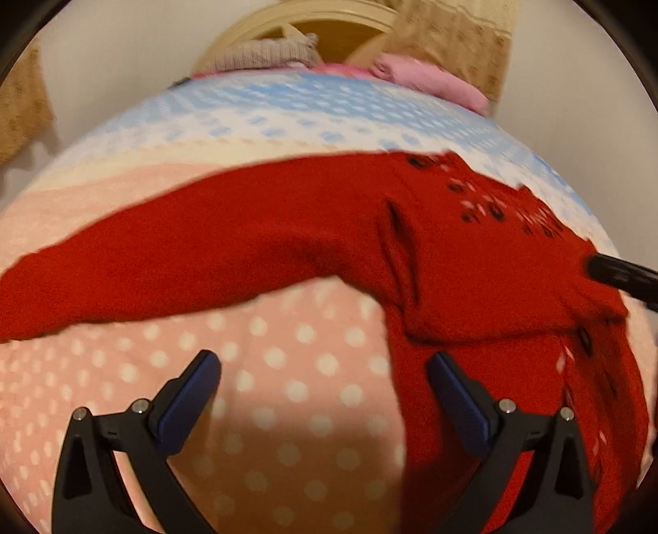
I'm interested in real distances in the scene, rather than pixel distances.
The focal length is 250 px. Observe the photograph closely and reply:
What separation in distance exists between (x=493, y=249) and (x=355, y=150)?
18.1cm

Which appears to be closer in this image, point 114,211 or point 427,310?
point 427,310

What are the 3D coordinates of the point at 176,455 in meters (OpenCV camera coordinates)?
(-0.062, 0.075, 0.075)

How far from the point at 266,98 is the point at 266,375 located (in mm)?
544

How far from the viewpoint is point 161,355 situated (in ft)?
0.340

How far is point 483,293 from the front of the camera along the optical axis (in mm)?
134

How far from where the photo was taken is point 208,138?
25.9cm

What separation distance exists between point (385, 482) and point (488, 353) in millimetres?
84

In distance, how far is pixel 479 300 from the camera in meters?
0.129

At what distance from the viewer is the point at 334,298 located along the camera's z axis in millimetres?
135

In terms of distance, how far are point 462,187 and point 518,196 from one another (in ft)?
0.413

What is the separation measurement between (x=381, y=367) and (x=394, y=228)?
9.3 centimetres

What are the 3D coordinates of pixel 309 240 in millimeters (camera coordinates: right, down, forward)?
(-7, -23, 143)

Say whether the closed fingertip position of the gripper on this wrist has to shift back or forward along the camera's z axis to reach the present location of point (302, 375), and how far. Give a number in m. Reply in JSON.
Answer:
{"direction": "back", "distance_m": 0.023}

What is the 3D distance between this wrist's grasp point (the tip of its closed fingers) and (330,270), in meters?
0.042

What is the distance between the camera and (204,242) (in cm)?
14.3

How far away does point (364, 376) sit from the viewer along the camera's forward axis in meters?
0.109

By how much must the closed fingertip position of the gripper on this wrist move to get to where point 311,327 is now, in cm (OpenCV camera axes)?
(-0.5, -1.1, -0.7)

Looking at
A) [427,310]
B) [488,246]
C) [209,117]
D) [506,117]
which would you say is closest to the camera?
[427,310]

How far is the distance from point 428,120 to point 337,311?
0.538 metres

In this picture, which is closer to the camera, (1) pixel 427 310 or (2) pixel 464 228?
(1) pixel 427 310

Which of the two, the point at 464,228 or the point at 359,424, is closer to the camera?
the point at 359,424

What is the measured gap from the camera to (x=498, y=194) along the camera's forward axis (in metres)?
0.241

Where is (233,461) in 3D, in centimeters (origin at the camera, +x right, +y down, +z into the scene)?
(-3.6, 7.5, 7.9)

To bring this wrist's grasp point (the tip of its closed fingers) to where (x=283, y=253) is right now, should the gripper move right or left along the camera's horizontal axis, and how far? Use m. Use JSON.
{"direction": "left", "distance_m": 0.021}

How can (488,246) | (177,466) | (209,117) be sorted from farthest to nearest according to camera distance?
1. (209,117)
2. (488,246)
3. (177,466)

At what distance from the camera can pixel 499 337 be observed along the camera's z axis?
11.6 cm
